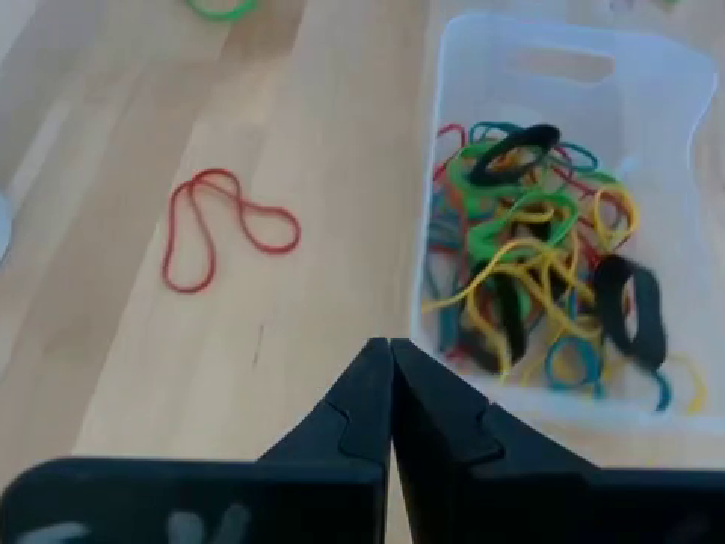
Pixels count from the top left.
Of the spot at pixel (506, 260) and the spot at pixel (266, 135), which one is farther from the camera? Tell me briefly.
The more distant is the spot at pixel (266, 135).
More than 50 centimetres between the camera and the spot at pixel (272, 76)?
No
How far away does the spot at pixel (535, 416) sit from the point where this was shot in centimetres? Tell me briefly.
About 24.7 centimetres.
What's the camera depth reading for the spot at pixel (322, 386) in centimetres? Tell me briefly.
The spot at pixel (322, 386) sits about 24.5 centimetres away.
Is the spot at pixel (26, 151) out past 70 centimetres from the camera?
No
Checking: how far is the spot at pixel (686, 189) from my camera right now in centimetres? Tell me briefly.
Estimated at 32.6 centimetres.
If you stretched a string from the spot at pixel (266, 135) straight to the spot at pixel (506, 260), how long would it be in centimetres? Tell me briefly.
16.7 centimetres
Based on this photo, what's the distance between the spot at pixel (535, 416) and the spot at pixel (322, 386) in centimetres? Tell me briefly.
That's roughly 10.6 centimetres.
